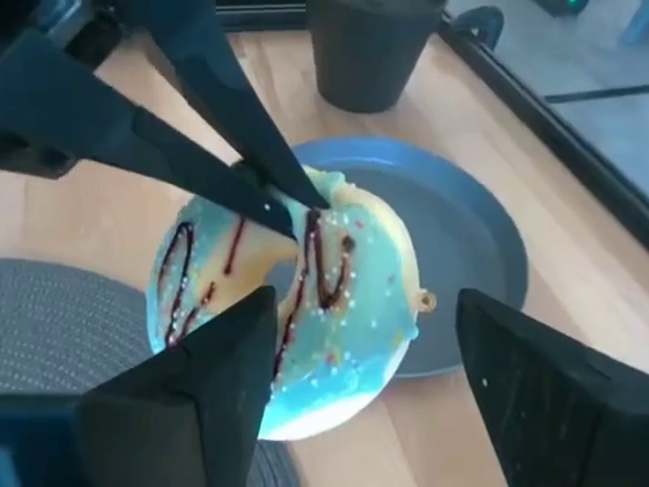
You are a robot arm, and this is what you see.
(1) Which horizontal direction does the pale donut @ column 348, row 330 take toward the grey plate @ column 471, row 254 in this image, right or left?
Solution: right
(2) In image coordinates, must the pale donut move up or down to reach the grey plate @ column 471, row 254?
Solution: up
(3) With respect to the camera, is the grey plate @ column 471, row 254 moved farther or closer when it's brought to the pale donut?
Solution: closer
